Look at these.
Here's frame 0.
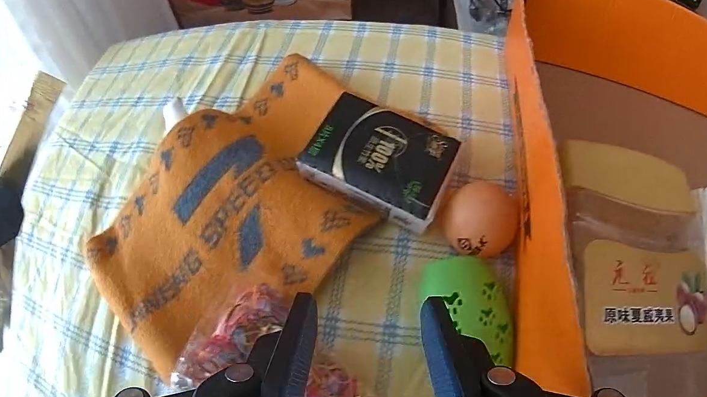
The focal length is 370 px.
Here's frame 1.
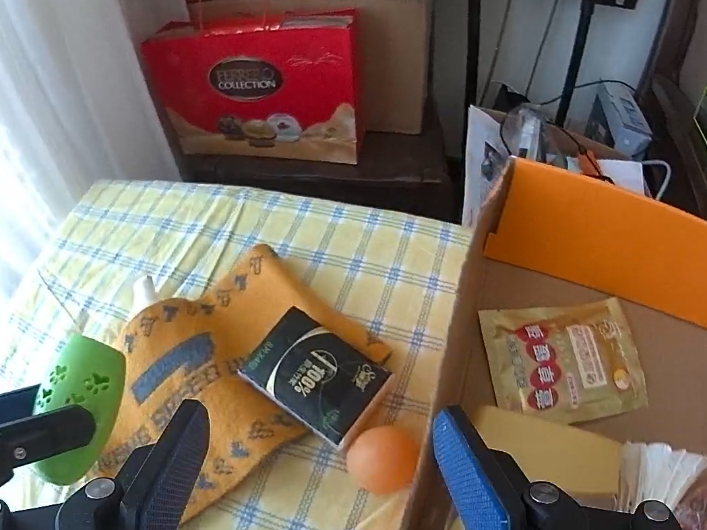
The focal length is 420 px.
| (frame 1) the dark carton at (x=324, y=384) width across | 70 millimetres |
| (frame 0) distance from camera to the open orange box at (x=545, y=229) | 118 millimetres |
